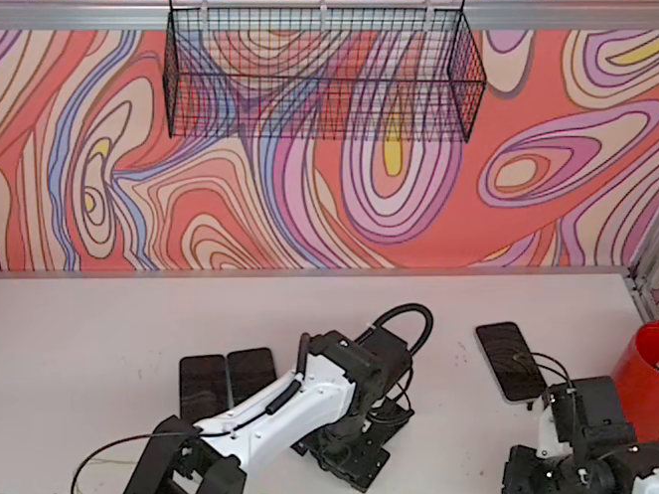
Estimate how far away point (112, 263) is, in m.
1.243
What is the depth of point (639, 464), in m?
0.623
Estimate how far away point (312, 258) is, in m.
1.249
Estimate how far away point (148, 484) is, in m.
0.636
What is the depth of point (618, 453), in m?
0.638
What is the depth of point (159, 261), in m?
1.247
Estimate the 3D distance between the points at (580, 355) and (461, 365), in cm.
18.2
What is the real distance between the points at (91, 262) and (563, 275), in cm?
81.1
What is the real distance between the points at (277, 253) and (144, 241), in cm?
22.5
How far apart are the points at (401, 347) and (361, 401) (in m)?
0.118
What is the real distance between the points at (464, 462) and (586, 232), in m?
0.486
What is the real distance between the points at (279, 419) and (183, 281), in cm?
64.5
